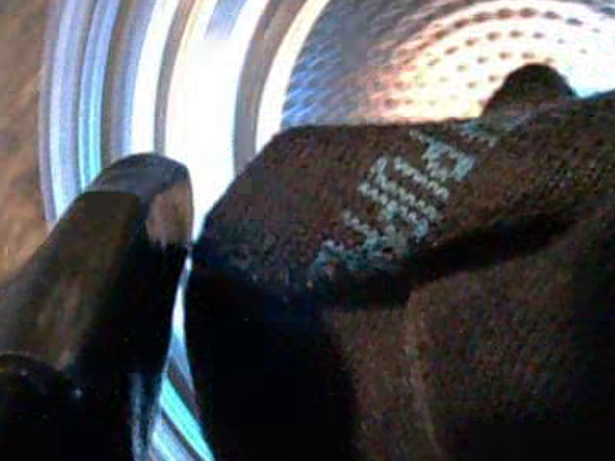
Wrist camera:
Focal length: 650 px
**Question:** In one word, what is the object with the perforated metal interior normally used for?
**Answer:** Laundry

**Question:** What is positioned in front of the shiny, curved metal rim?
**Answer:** A dark fabric item with pale markings is in front of the shiny metal rim.

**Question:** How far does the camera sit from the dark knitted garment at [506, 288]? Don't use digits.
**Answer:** Seven centimetres.

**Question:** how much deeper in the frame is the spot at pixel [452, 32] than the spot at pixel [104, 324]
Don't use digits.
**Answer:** Thirty-six centimetres.

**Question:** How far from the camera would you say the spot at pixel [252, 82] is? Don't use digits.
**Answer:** Forty-six centimetres.

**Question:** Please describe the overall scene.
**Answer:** The photo is a close view of a dark fabric item with pale, blocky markings, with a black gripper finger on the left. Behind them is a round metal opening with bright, reflective rings and a dimpled or perforated interior, resembling the drum of a washing machine or dryer.

